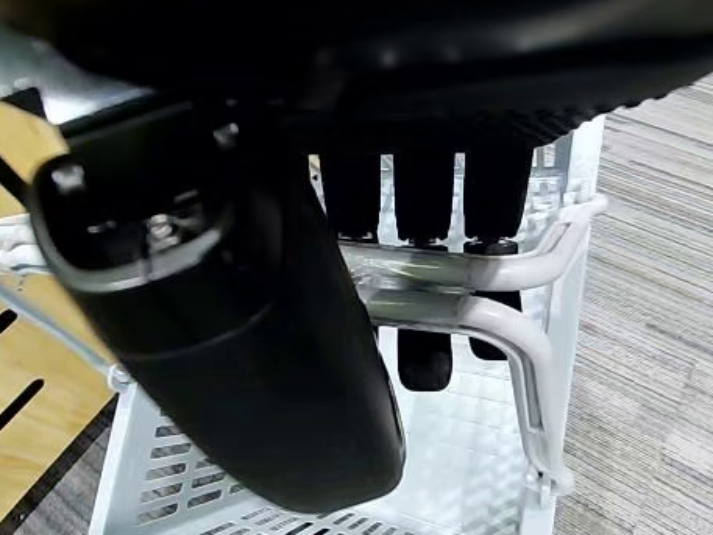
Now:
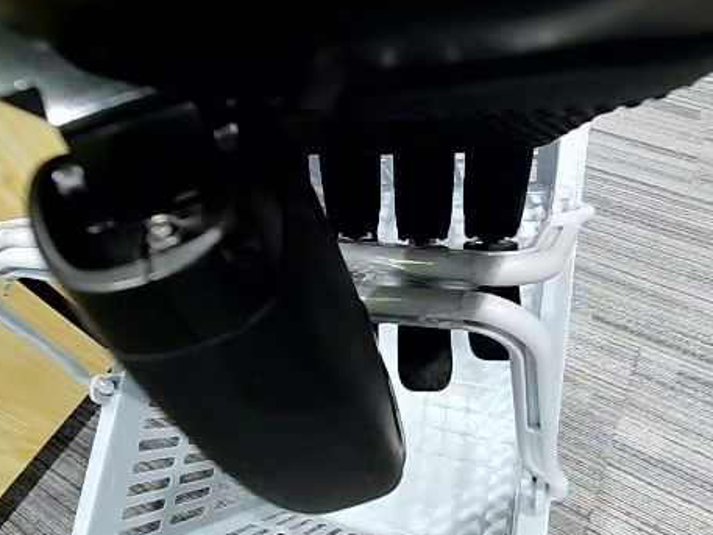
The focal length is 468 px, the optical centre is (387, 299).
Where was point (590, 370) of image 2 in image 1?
[640, 380]
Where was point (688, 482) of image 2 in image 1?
out of view
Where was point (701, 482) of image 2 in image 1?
out of view
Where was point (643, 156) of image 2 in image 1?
[706, 157]
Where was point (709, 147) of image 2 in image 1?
out of view
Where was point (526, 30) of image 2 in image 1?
on the gripper
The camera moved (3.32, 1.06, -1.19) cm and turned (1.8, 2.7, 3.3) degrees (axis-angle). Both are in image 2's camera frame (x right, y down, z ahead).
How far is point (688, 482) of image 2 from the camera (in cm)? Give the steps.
Match in image 1: out of view, so can't triangulate
Depth by eye ≈ 58.0 cm
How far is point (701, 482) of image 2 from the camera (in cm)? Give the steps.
Match in image 1: out of view, so can't triangulate
Depth by eye ≈ 57.9 cm
